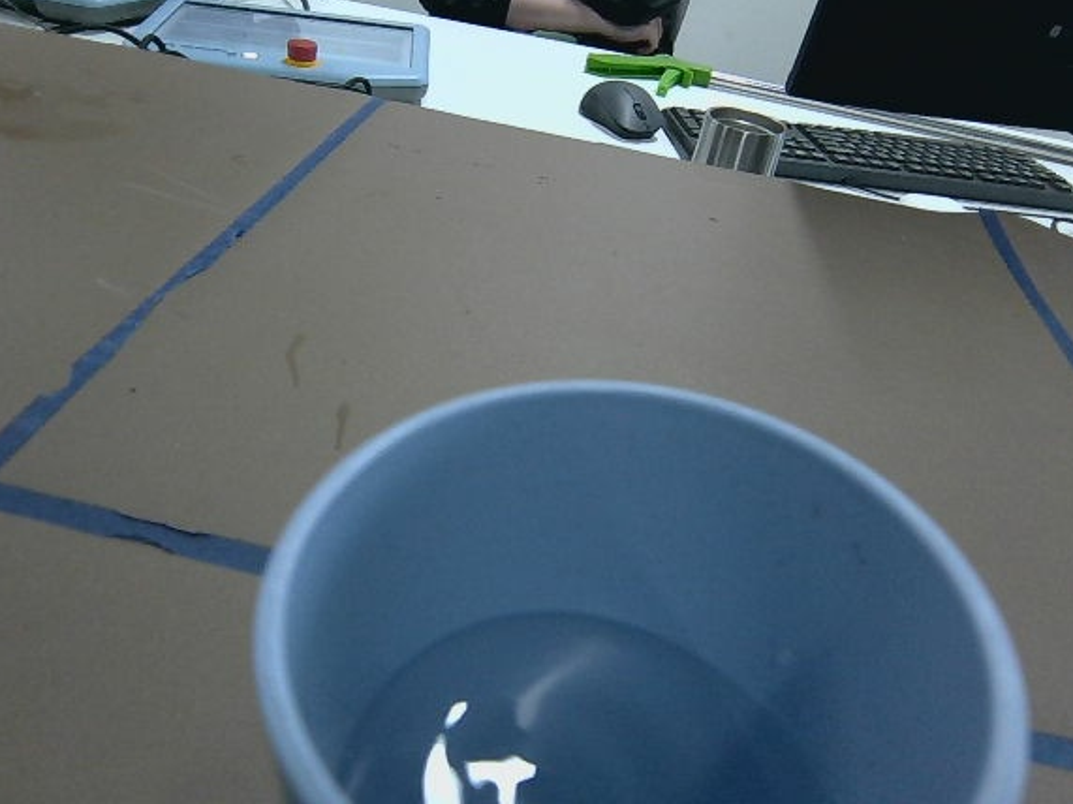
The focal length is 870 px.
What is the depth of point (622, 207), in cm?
49.2
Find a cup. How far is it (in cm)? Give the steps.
Location: (741, 138)
Edge pixels: (702, 131), (781, 151)
Size in the image = √((781 − 702)² + (151 − 131)²) = 81 px
True size ≈ 5.5 cm
Distance = focal length × true size / size in the image = 870 × 5.5 / 81 = 59.1 cm
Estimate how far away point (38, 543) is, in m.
0.236
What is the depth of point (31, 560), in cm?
23.1
